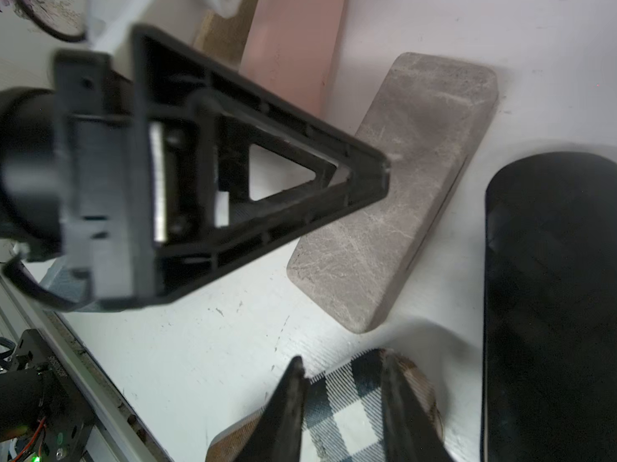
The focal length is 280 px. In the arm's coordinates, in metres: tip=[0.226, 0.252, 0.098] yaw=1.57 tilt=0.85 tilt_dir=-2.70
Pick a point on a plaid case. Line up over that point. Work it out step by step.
Plaid case: at (350, 399)
Spot straight below the gripper: (399, 339)
Gap right in the image ≈ -0.017 m
Gap up in the image ≈ -0.024 m
Image right, in the arm's axes = (cos(yaw), sin(yaw)) = (cos(1.57), sin(1.57)) = (0.001, 1.000)
Image up, in the arm's axes = (-sin(yaw), cos(yaw)) = (-1.000, 0.001)
Move = gap right × image right + gap up × image up = -0.017 × (0.001, 1.000) + (-0.024) × (-1.000, 0.001) = (0.024, -0.017) m
New position = tip + move = (0.226, 0.252) + (0.024, -0.017) = (0.250, 0.235) m
Length of the move = √(0.024² + (-0.017)²) = 0.029 m
Lined up before moving (within 0.02 m)? 0.029 ≥ 0.02, so no
